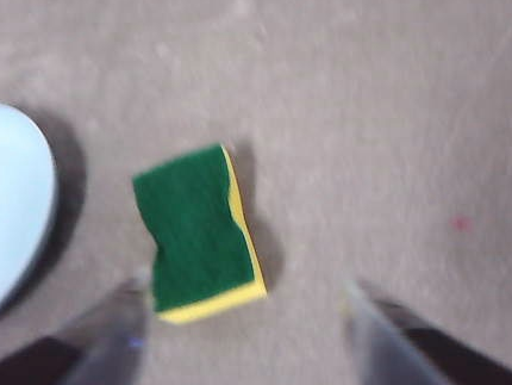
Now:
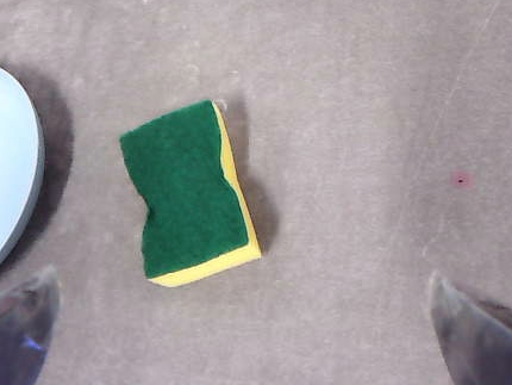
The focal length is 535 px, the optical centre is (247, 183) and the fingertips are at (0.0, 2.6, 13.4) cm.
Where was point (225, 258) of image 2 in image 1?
[231, 295]
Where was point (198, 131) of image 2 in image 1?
[208, 174]
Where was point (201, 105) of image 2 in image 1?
[212, 150]
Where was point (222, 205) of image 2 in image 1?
[229, 244]
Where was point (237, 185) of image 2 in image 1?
[244, 225]
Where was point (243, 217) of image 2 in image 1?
[249, 256]
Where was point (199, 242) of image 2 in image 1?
[207, 280]
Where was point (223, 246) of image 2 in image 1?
[229, 283]
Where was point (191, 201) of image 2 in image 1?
[199, 240]
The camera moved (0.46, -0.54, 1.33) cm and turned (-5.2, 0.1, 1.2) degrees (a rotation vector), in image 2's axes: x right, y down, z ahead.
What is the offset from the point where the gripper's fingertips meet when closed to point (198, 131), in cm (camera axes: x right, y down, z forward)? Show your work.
Match in image 1: (208, 174)
Lens distortion: small
With the camera's turn undone = (208, 174) rotated by (5.2, -0.1, -1.2) degrees = (206, 126)
Disparity in x = 206 - 198 = 8 px, too small to triangulate
Depth by eye ≈ 32.6 cm
Right of the camera = (x - centre x) · depth / focal length = (198 - 247) · 32.6 / 535 = -3.0 cm
Down from the camera = (y - centre y) · depth / focal length = (131 - 183) · 32.6 / 535 = -3.2 cm
Offset = (right, down, depth) - fingertips = (-3.0, -3.2, 32.6) - (0.0, 2.6, 13.4) = (-3.0, -5.8, 19.2) cm
Between the fingers? no
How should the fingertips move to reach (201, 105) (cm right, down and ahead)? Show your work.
Match in image 1: (212, 150)
Lens distortion: small
With the camera's turn undone = (212, 150) rotated by (5.2, -0.1, -1.2) degrees = (210, 102)
Disparity in x = 210 - 201 = 9 px, too small to triangulate
Depth by eye ≈ 33.0 cm
Right of the camera = (x - centre x) · depth / focal length = (201 - 247) · 33.0 / 535 = -2.8 cm
Down from the camera = (y - centre y) · depth / focal length = (105 - 183) · 33.0 / 535 = -4.8 cm
Offset = (right, down, depth) - fingertips = (-2.8, -4.8, 33.0) - (0.0, 2.6, 13.4) = (-2.8, -7.4, 19.6) cm
Between the fingers? no
